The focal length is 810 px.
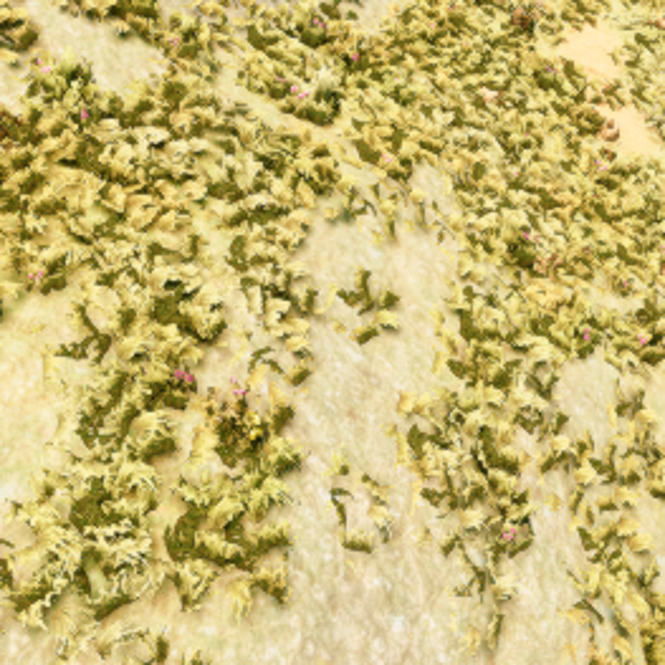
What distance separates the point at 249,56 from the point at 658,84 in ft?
29.7

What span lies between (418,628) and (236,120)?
16.0 ft

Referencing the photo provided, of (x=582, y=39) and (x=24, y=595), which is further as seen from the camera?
(x=582, y=39)

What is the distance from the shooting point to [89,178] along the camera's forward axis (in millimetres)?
6729

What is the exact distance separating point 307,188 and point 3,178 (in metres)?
2.79

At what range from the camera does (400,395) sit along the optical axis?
7281mm

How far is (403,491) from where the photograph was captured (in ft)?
22.4

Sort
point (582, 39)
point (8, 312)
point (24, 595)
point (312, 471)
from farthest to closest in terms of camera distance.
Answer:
point (582, 39) → point (312, 471) → point (8, 312) → point (24, 595)

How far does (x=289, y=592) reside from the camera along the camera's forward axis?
5767 millimetres

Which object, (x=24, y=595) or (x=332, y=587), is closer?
(x=24, y=595)

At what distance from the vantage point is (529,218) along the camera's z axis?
10.1 meters

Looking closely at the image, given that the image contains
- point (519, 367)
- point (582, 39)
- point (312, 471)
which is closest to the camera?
point (312, 471)

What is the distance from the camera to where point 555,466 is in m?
7.92

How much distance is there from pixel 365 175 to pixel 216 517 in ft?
13.9

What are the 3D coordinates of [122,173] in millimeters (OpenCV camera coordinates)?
(-1780, -1401, 6876)

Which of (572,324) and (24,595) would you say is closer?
(24,595)

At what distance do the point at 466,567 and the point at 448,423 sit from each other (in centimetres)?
112

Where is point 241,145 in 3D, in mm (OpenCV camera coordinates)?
(-897, -1899, 7904)

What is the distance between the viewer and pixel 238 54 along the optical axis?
9016 millimetres

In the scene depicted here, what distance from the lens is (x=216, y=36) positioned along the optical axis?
29.1 ft

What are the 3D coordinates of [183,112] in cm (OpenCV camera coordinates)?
(-145, -218, 773)

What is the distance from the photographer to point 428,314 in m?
8.05

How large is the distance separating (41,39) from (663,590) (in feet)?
25.8
